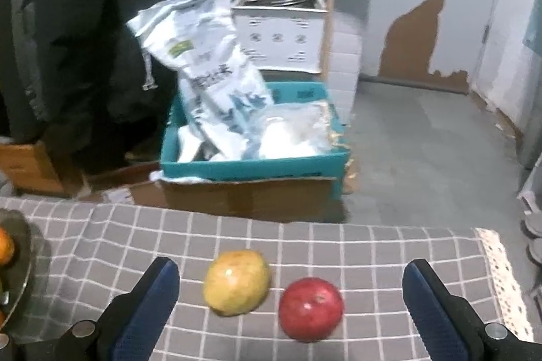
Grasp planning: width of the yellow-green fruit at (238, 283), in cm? 7.5 cm
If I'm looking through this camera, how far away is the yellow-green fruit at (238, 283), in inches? 12.8 in
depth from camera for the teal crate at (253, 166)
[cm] 57.9 cm
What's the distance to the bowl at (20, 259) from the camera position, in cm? 35.9 cm
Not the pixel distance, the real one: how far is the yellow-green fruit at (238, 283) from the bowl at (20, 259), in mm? 358 mm
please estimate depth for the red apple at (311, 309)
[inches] 12.2 in
